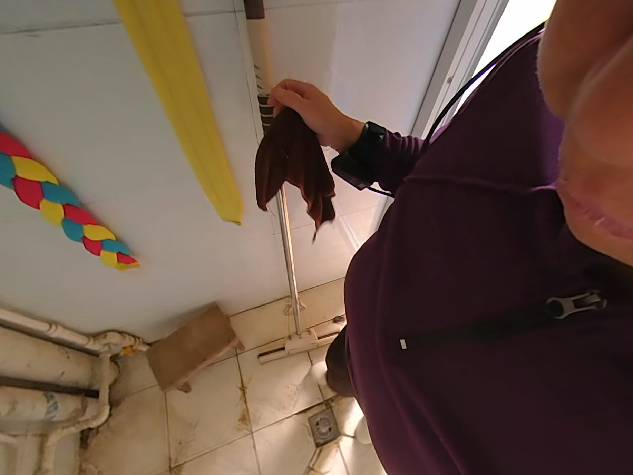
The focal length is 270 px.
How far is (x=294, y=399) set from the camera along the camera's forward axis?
3.736 ft

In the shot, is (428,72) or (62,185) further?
(428,72)

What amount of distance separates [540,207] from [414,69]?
0.616 m

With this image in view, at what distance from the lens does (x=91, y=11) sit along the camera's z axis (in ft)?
1.107

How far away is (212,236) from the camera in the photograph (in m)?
0.926

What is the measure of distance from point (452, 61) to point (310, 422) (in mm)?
1288

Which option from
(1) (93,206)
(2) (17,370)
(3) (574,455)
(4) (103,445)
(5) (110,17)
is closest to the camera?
(3) (574,455)

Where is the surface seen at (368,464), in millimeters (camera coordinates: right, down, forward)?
(198, 866, 1032)

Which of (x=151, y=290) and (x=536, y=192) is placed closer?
(x=536, y=192)

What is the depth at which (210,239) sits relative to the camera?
93.2cm

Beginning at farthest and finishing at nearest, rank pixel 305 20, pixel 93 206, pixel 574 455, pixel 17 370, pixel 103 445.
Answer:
pixel 103 445 > pixel 17 370 > pixel 93 206 > pixel 305 20 > pixel 574 455

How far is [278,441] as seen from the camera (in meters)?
1.055

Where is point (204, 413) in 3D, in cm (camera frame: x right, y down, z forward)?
(-45.1, 71.2, 109.0)

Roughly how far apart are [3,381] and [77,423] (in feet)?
1.027

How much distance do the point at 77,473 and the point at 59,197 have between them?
106.8 cm

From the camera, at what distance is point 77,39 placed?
0.363 meters

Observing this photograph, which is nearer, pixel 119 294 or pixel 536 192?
pixel 536 192

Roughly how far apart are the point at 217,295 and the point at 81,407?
0.584 metres

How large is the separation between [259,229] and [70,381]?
843 millimetres

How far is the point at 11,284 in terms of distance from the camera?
0.728m

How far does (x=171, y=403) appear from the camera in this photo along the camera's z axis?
1.093m

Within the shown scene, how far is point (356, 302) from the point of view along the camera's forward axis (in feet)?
1.049

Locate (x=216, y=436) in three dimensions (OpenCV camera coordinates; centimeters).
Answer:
(-39.0, 77.7, 105.7)
